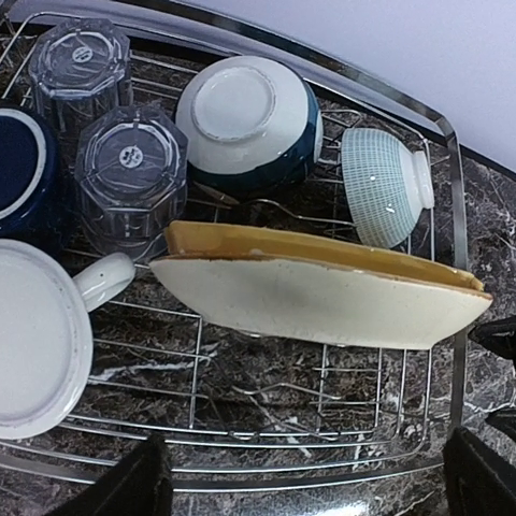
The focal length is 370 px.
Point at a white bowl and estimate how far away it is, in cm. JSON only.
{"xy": [387, 177], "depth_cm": 26.3}
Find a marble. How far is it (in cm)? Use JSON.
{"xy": [188, 375], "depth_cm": 27.8}
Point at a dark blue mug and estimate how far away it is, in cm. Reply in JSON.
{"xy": [19, 190], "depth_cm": 15.2}
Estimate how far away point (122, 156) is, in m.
0.180
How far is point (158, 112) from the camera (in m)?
0.193
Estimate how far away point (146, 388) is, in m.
0.261
